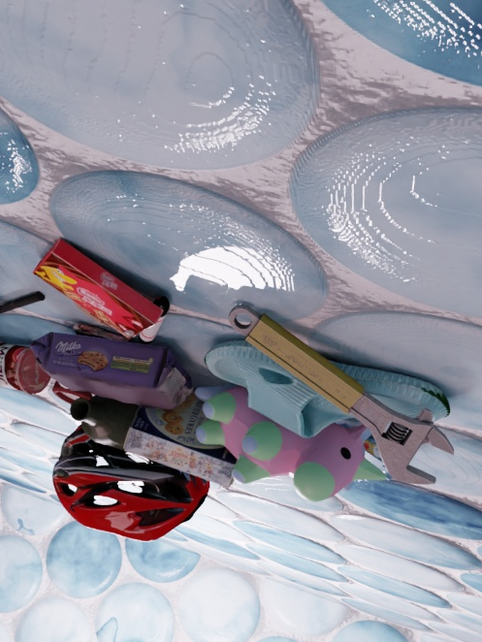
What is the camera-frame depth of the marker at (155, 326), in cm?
99.9
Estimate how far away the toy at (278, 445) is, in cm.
108.1
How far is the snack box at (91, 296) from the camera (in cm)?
95.5
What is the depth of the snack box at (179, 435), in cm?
116.9
